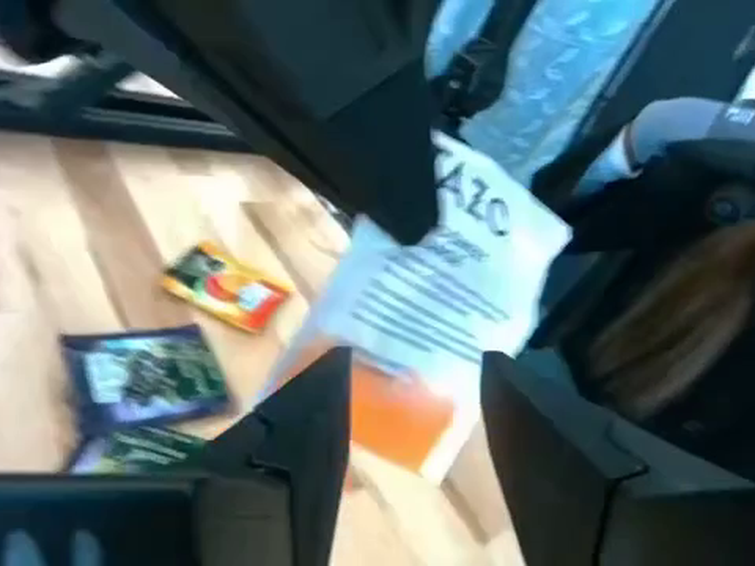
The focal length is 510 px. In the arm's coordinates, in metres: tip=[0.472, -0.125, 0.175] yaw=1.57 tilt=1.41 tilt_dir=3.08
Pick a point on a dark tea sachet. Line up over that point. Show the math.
Dark tea sachet: at (145, 374)
Spot straight below the gripper: (397, 435)
Offset right in the picture ≈ -0.094 m
Offset up in the picture ≈ 0.129 m
Picture right, in the arm's axes = (cos(yaw), sin(yaw)) = (cos(1.57), sin(1.57)) = (0.001, 1.000)
Picture up, in the arm's axes = (-sin(yaw), cos(yaw)) = (-1.000, 0.001)
Move = offset right * picture right + offset up * picture up = -0.094 * (0.001, 1.000) + 0.129 * (-1.000, 0.001) = (-0.129, -0.094) m
Target = tip + move = (0.472, -0.125) + (-0.129, -0.094) = (0.343, -0.219) m
Distance to move = sqrt((-0.129)^2 + (-0.094)^2) = 0.160 m
Lined up to begin with (within 0.02 m)? 0.160 >= 0.02, so no
